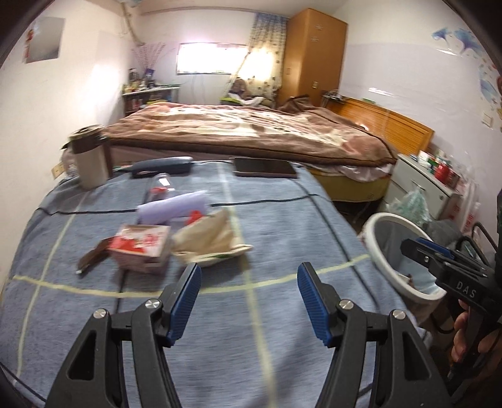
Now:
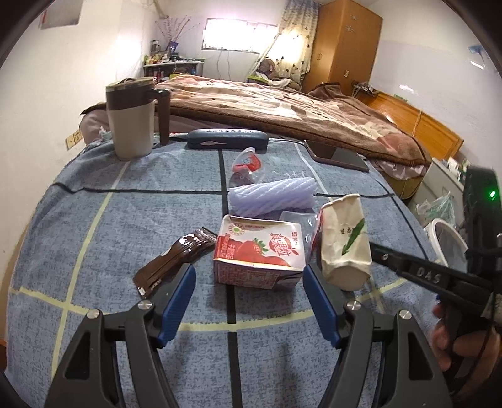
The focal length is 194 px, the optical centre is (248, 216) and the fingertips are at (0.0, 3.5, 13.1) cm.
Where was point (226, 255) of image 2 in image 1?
[115, 247]
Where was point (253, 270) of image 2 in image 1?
[127, 255]
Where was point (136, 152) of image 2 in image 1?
[94, 183]
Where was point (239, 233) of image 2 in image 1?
[128, 234]
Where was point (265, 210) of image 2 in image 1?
[162, 219]
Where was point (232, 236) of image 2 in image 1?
[123, 236]
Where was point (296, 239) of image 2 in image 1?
[160, 237]
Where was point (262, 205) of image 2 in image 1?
[159, 216]
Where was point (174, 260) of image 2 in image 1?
[97, 252]
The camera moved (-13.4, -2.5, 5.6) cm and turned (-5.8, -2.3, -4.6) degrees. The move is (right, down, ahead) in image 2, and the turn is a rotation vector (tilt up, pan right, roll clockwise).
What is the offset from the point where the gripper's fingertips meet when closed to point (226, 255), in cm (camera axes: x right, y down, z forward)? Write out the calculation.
Match in image 1: (115, 247)
Lens distortion: too large to triangulate
Depth ≈ 13.9 cm
Right of the camera = (x − centre x) × depth ÷ focal length = (226 − 248) × 13.9 ÷ 194 = -1.6 cm
Down from the camera = (y − centre y) × depth ÷ focal length = (255 − 216) × 13.9 ÷ 194 = 2.8 cm
Offset = (right, down, depth) − fingertips = (-1.6, 2.8, 13.9) − (0.0, 3.5, 13.1) = (-1.6, -0.7, 0.8) cm
If I closed now, would that point be between the fingertips? maybe
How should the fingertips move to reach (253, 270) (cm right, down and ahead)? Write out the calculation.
Match in image 1: (127, 255)
Lens distortion: too large to triangulate
Depth ≈ 13.7 cm
Right of the camera = (x − centre x) × depth ÷ focal length = (253 − 248) × 13.7 ÷ 194 = 0.4 cm
Down from the camera = (y − centre y) × depth ÷ focal length = (270 − 216) × 13.7 ÷ 194 = 3.8 cm
Offset = (right, down, depth) − fingertips = (0.4, 3.8, 13.7) − (0.0, 3.5, 13.1) = (0.4, 0.3, 0.6) cm
If I closed now, would that point be between the fingertips? yes
